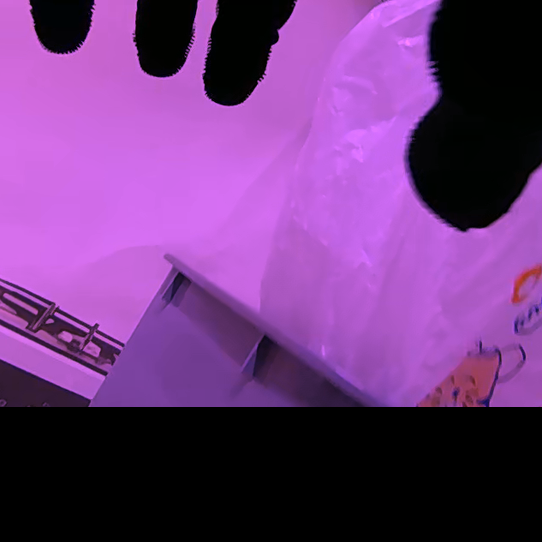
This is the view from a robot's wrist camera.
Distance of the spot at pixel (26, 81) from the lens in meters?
0.440 m

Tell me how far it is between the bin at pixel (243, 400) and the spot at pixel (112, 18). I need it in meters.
0.398 m

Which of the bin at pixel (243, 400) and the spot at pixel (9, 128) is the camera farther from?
the spot at pixel (9, 128)

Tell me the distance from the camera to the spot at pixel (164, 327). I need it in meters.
0.266 m

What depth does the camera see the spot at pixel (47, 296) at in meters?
0.511 m

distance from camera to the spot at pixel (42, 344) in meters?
0.524 m

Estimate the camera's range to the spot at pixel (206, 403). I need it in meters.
0.213 m

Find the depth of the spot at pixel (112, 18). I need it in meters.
0.451 m

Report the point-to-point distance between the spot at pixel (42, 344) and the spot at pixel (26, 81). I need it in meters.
0.292 m

